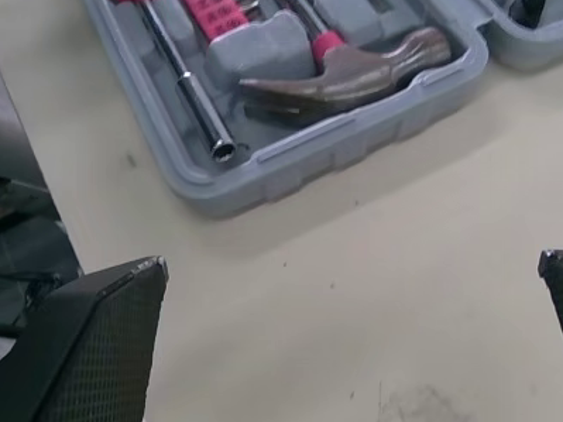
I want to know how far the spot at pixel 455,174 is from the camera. About 18.7 cm.
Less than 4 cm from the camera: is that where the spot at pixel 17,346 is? No.
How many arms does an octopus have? Eight.
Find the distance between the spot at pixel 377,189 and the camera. About 18.7 cm.
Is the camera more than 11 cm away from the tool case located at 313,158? Yes.
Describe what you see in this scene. An open grey plastic case sits on a pale, slightly marked tabletop, with a claw hammer and other tools with pinkish-red parts fitted into it. Dark gripper fingers show at the left and right edges of the view.
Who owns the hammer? The photo can't tell me that.
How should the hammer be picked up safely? Grip its handle, keeping clear of the claw.
